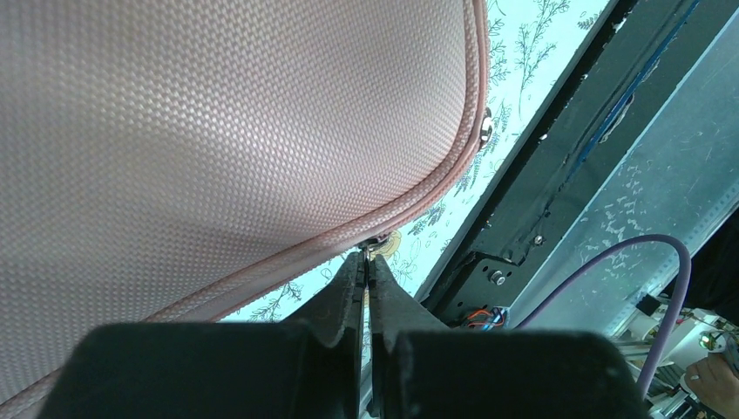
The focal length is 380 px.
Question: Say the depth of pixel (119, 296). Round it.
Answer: The estimated depth of pixel (119, 296) from the camera is 9 cm.

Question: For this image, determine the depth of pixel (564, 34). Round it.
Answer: From the lens, pixel (564, 34) is about 24 cm away.

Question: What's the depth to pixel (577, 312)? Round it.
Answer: Pixel (577, 312) appears at a camera distance of 51 cm.

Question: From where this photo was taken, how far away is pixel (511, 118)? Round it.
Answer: Pixel (511, 118) lies at roughly 26 cm from the camera.

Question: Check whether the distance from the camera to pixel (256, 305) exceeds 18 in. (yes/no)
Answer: no

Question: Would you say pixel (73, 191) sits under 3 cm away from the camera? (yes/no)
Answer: no

